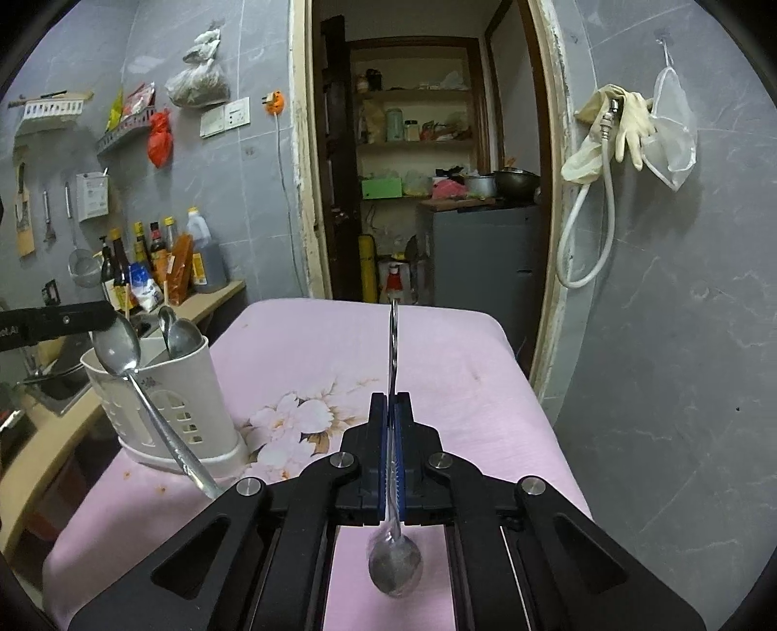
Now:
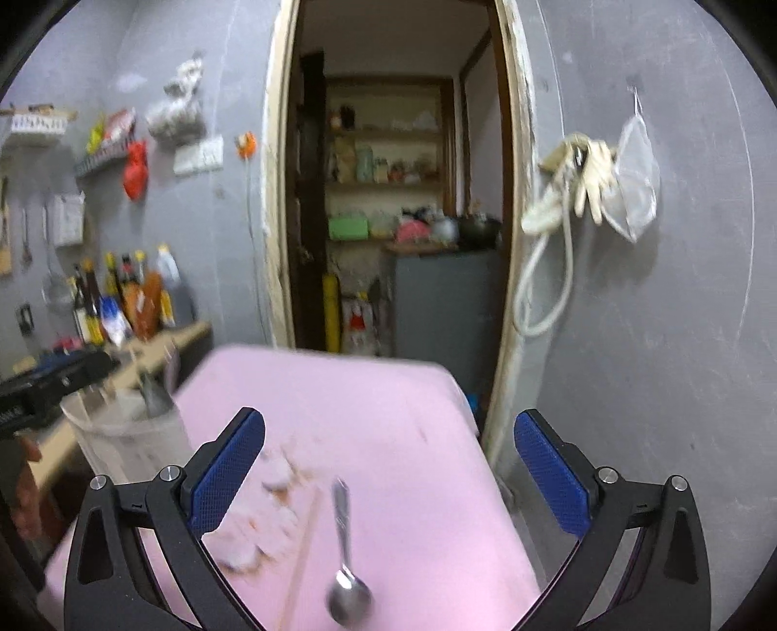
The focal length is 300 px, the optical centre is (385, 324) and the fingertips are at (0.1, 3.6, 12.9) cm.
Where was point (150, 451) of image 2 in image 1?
[170, 390]
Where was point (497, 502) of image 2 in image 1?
[555, 446]
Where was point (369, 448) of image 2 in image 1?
[417, 391]
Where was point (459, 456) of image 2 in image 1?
[513, 397]
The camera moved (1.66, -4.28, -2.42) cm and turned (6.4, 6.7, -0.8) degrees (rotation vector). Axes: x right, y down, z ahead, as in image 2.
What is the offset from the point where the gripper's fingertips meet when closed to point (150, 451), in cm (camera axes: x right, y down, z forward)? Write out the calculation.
Same point in image 1: (170, 390)
Lens distortion: too large to triangulate
Depth ≈ 19.1 cm
Right of the camera ≈ -21.5 cm
Down from the camera ≈ 11.6 cm
From the fingertips = (right, down, depth) - fingertips = (-21.5, 11.6, 19.1) - (0.1, 3.6, 12.9) = (-21.6, 8.0, 6.2) cm
Would closing now pinch that exact spot? no
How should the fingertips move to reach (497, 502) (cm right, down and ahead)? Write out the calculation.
Same point in image 1: (555, 446)
Lens distortion: too large to triangulate
Depth ≈ 26.4 cm
Right of the camera ≈ 12.1 cm
Down from the camera ≈ 19.2 cm
From the fingertips = (right, down, depth) - fingertips = (12.1, 19.2, 26.4) - (0.1, 3.6, 12.9) = (12.0, 15.6, 13.5) cm
Would closing now pinch that exact spot? no
